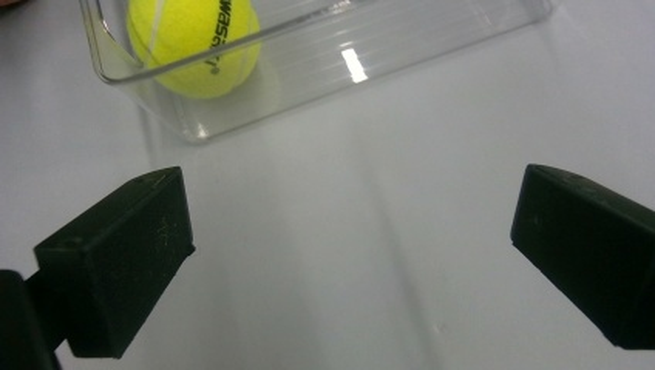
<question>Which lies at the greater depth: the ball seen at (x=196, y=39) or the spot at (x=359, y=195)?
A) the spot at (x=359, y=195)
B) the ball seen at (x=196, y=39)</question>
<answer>A</answer>
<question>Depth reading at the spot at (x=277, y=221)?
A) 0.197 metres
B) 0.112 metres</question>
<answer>A</answer>
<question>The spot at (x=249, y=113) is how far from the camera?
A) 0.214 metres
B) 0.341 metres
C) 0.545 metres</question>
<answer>A</answer>
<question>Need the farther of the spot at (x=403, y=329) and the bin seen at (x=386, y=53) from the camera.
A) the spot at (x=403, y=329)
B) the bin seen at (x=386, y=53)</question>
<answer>B</answer>
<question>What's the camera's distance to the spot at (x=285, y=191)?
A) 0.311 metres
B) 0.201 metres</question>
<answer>B</answer>
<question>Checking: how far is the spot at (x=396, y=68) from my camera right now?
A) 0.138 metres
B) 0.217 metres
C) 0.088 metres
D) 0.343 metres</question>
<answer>B</answer>
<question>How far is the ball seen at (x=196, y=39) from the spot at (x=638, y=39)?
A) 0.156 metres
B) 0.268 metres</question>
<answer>B</answer>
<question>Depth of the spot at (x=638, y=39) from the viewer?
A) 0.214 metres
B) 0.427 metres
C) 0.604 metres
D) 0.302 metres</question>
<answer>A</answer>
